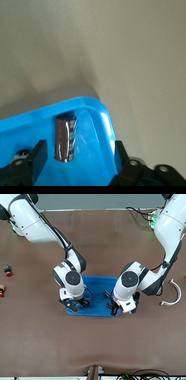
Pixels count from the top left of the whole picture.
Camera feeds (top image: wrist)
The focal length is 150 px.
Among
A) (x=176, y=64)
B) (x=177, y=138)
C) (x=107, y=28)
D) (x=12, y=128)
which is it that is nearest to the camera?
(x=12, y=128)

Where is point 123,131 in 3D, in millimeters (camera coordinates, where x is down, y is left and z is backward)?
(61, -49, -240)

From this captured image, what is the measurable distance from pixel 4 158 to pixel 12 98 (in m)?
0.09

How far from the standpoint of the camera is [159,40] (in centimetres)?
22.2

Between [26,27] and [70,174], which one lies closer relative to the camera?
[26,27]

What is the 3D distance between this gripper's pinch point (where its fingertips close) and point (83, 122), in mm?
66

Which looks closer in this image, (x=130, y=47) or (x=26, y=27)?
(x=26, y=27)

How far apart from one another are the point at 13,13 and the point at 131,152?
0.877ft

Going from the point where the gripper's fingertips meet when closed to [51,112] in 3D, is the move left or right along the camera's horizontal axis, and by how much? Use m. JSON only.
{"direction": "left", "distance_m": 0.038}

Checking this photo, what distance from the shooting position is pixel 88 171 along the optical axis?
0.24m

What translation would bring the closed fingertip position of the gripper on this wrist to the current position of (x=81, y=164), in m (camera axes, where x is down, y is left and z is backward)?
(0.050, 0.004, -0.075)

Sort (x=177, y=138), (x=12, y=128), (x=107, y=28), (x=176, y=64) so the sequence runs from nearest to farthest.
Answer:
(x=12, y=128)
(x=107, y=28)
(x=176, y=64)
(x=177, y=138)

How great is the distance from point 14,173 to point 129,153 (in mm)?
197

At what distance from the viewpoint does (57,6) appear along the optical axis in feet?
0.64

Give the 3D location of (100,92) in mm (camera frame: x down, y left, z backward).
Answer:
(-1, -11, -224)

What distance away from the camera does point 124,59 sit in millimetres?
219

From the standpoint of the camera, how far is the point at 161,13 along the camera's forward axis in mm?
215

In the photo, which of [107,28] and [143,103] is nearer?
[107,28]

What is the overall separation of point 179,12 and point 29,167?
0.873 feet

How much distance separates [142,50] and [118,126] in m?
0.12

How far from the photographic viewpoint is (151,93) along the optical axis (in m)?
0.23

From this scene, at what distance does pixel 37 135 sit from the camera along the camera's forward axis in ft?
0.72

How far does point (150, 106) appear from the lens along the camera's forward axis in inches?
9.40

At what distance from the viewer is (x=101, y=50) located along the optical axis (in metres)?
0.21

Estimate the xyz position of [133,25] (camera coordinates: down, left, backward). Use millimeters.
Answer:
(-95, -57, -213)

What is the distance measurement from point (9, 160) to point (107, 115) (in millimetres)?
163

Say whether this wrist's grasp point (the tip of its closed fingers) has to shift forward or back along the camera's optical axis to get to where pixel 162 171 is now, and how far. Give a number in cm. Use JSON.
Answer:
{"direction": "back", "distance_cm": 6.4}
